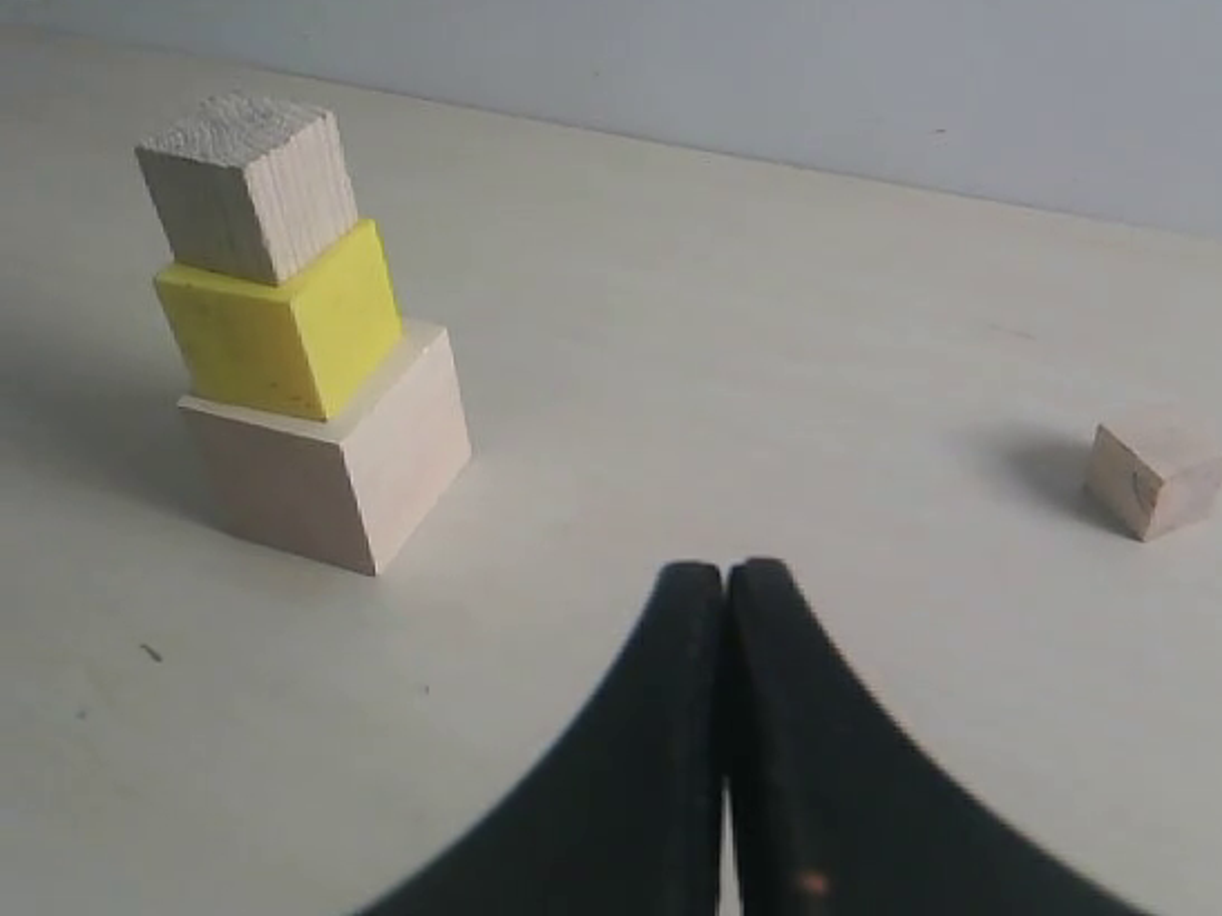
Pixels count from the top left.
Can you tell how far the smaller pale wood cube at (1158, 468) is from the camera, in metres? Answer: 0.471m.
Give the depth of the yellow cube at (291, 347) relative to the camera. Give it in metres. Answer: 0.419m.
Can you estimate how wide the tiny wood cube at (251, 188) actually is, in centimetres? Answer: 6.9cm.
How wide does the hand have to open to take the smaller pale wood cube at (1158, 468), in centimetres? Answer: 6.1cm.
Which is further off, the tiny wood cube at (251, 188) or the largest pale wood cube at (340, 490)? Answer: The largest pale wood cube.
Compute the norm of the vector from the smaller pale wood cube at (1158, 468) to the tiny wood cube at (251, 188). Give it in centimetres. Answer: 37.6cm.
